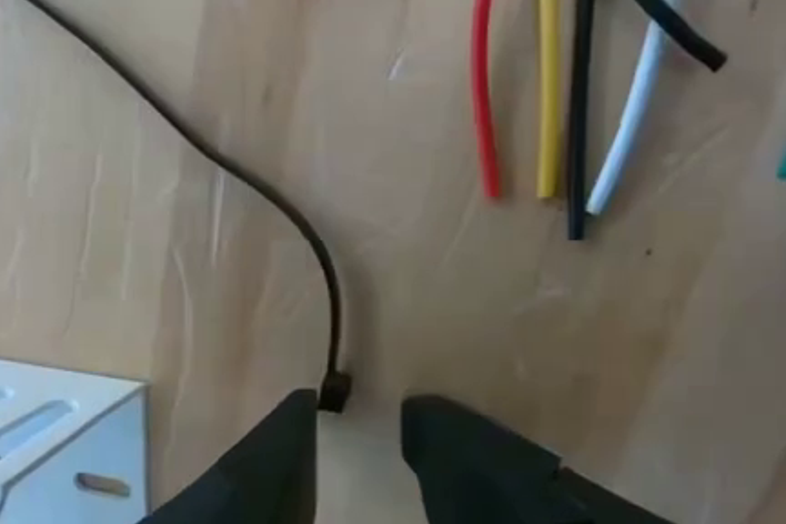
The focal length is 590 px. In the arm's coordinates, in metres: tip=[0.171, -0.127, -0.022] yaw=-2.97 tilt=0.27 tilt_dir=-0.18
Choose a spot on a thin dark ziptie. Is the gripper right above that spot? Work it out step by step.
Thin dark ziptie: at (695, 44)
Where the gripper would land: (364, 413)
Gap right in the picture ≈ 0.044 m
Gap up in the picture ≈ 0.060 m
Picture right, in the arm's axes = (cos(yaw), sin(yaw)) = (cos(-2.97), sin(-2.97)) = (-0.985, -0.171)
Picture up, in the arm's axes = (-sin(yaw), cos(yaw)) = (0.171, -0.985)
Move = gap right * picture right + gap up * picture up = 0.044 * (-0.985, -0.171) + 0.060 * (0.171, -0.985) = (-0.033, -0.067) m
Goal = tip + move = (0.171, -0.127) + (-0.033, -0.067) = (0.138, -0.194) m
Length of the move = sqrt((-0.033)^2 + (-0.067)^2) = 0.075 m
Lined up (within 0.02 m)? 0.075 >= 0.02, so no
